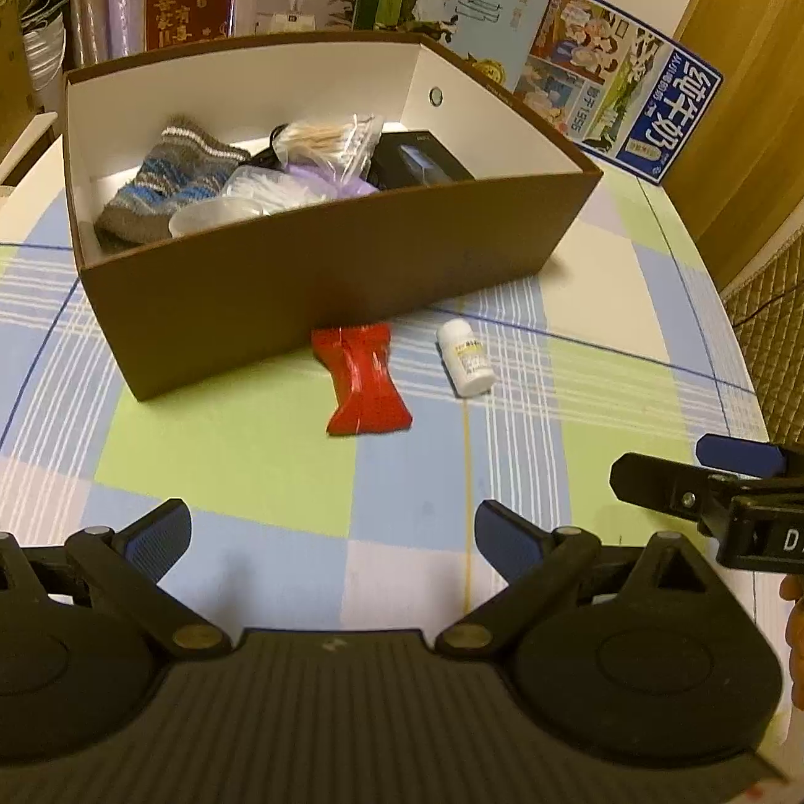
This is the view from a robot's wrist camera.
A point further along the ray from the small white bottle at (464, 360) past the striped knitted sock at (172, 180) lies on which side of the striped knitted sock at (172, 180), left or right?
left

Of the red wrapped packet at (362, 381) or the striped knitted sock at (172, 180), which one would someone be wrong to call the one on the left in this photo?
the red wrapped packet

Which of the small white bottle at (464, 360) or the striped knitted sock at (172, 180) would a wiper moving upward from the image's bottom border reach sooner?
the small white bottle

